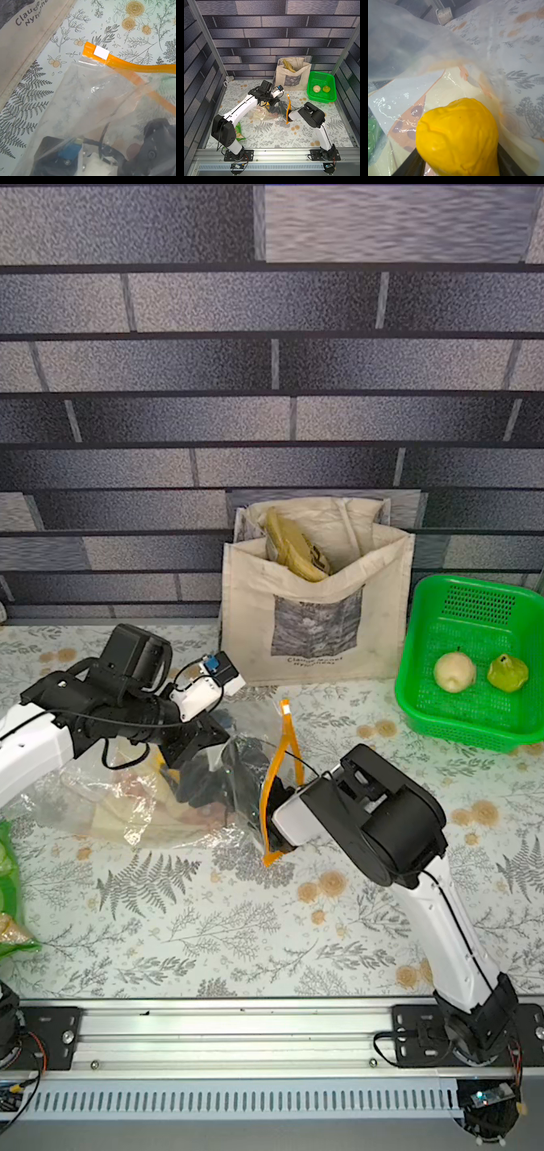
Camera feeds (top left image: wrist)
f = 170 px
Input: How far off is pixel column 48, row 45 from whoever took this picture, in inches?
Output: Maybe 15 in.
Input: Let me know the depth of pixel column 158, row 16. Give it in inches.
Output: About 14 in from the camera.
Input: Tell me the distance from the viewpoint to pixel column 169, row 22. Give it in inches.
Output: Roughly 14 in from the viewpoint.
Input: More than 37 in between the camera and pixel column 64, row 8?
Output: Nope.
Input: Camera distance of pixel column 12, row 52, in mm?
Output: About 334 mm from the camera.
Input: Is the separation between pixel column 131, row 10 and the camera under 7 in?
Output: Nope.
